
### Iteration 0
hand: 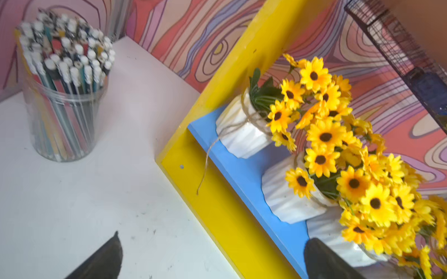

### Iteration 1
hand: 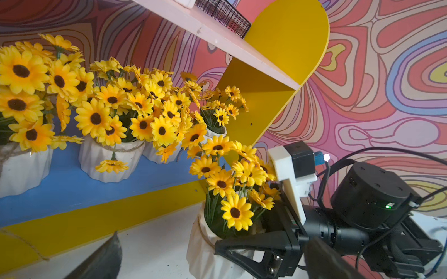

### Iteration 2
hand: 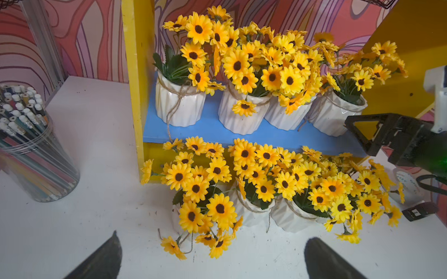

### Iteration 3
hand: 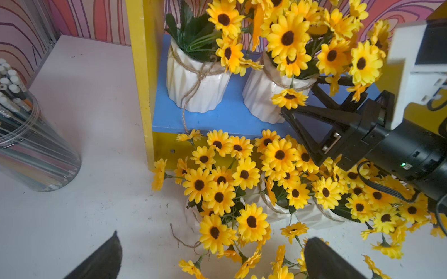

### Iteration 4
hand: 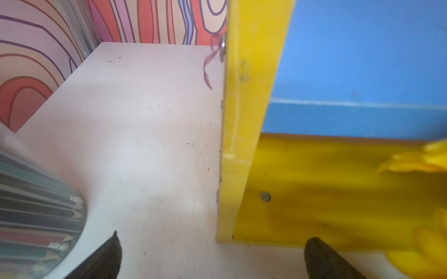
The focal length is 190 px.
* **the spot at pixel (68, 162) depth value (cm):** 20
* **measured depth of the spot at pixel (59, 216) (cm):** 13
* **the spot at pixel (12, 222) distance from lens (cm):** 10
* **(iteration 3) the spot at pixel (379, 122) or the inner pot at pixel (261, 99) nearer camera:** spot at pixel (379, 122)
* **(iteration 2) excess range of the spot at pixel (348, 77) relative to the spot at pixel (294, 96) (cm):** 7
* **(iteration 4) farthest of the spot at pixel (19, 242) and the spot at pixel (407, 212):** spot at pixel (407, 212)
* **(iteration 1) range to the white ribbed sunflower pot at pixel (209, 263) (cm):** 23
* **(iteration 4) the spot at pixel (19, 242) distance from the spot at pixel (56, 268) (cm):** 4
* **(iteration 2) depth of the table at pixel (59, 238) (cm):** 30
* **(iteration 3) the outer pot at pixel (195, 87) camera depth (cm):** 24
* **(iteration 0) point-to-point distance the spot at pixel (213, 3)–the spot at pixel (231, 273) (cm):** 58
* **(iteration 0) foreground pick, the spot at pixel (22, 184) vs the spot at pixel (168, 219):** spot at pixel (22, 184)
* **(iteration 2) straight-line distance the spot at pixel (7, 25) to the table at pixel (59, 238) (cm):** 45
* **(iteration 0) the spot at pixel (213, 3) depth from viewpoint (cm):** 47
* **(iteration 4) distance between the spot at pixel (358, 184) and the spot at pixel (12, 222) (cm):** 27
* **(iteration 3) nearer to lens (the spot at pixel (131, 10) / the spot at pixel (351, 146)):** spot at pixel (131, 10)
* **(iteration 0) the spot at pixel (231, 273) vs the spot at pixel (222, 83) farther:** spot at pixel (231, 273)
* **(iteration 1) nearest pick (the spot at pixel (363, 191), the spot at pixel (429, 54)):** spot at pixel (363, 191)
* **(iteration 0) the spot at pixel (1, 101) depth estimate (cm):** 27
